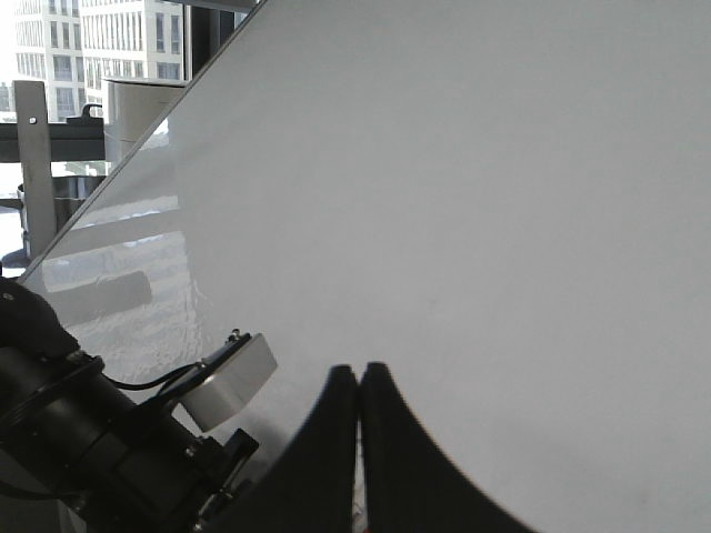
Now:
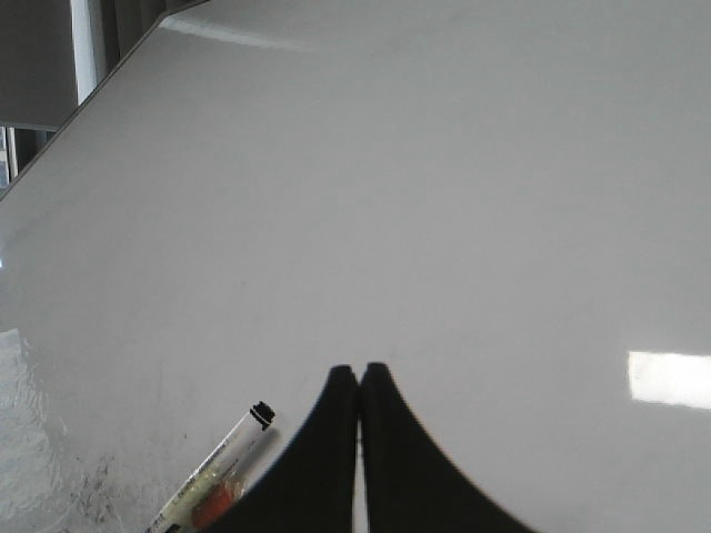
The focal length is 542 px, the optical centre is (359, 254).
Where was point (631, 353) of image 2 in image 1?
out of view
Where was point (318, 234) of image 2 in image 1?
[543, 267]
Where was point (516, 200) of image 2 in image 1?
out of view
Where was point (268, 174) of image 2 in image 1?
[475, 152]
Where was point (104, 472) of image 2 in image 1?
hidden
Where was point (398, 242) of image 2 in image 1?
[674, 325]
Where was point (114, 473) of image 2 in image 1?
hidden
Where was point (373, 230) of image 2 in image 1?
[633, 290]
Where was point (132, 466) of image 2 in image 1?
hidden
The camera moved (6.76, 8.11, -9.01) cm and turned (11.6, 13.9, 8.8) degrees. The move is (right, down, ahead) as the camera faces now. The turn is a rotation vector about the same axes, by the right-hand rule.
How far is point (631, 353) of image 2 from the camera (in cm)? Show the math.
In image 1: out of view, so can't triangulate
Estimated depth: about 25.6 cm
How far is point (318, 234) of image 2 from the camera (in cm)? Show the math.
In image 1: (543, 267)
Lens distortion: small
With the camera's turn undone = (543, 267) rotated by (-11.6, -13.9, -8.8) degrees = (415, 358)
Shift in y = 358 - 234 = 124 px
Pixels from centre = 358 - 254 = 104 px
Depth = (focal length * move down - pixels from centre * move ahead) / shift = (542 * 8.11 - 104 * (-9.01)) / 124 = (4395.62 - (-937.04)) / 124 = 5332.66 / 124 = 43.0 cm
